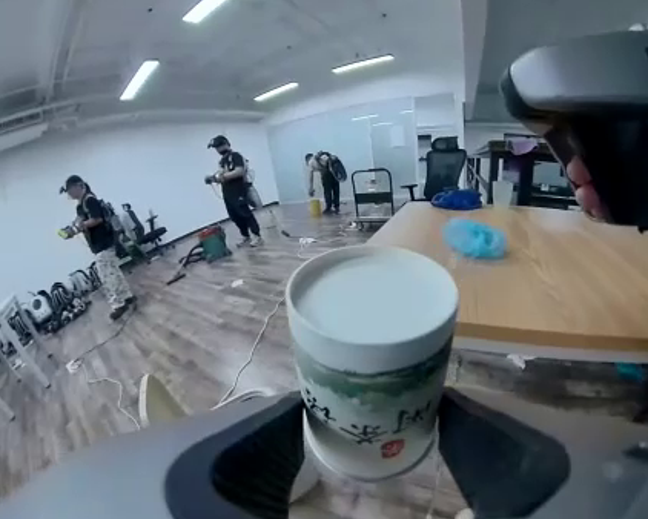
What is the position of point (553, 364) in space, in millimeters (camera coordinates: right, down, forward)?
(1149, 528, 752)

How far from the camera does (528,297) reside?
259 mm

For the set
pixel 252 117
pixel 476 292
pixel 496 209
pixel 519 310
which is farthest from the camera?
pixel 252 117

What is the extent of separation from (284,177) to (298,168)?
0.540 metres

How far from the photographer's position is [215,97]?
15.606ft

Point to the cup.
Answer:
(373,347)

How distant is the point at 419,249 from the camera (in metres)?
0.478

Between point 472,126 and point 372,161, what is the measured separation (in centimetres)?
332.6

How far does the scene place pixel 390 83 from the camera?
14.496ft

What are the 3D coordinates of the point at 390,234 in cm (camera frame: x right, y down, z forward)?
(17.8, -7.0, 60.5)

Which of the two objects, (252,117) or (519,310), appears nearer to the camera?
(519,310)

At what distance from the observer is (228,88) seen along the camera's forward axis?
4.945 metres

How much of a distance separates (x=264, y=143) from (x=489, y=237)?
23.952 ft

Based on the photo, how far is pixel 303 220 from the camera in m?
4.453

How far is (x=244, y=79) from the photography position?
16.212ft

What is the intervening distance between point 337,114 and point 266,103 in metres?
2.141

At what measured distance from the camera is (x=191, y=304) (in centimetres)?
212.8

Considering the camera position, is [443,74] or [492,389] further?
[443,74]
